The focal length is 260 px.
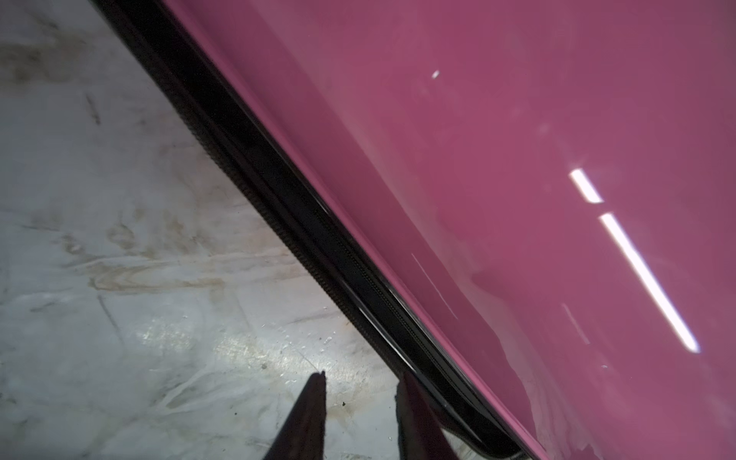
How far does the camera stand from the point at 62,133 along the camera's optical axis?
0.514ft

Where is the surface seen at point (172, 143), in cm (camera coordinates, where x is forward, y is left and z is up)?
(17.7, 13.2, 5.9)

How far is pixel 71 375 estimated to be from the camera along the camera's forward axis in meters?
0.168

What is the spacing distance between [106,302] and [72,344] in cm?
3.1

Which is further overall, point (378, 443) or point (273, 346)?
point (378, 443)

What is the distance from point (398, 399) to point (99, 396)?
0.705 feet

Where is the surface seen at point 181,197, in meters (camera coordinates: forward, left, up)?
(0.181, 0.129, 0.026)

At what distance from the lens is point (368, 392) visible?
252 mm

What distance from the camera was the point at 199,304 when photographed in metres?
0.191

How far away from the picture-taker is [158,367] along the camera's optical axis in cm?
18.5

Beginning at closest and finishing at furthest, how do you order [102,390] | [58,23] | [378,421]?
[58,23]
[102,390]
[378,421]

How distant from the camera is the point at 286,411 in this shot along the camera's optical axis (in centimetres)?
22.3

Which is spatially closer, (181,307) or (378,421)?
(181,307)

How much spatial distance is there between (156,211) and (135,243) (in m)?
0.024

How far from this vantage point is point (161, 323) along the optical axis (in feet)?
0.602

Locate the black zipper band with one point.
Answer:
(278,191)

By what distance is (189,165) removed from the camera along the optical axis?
0.182 meters

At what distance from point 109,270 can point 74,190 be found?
1.98 inches
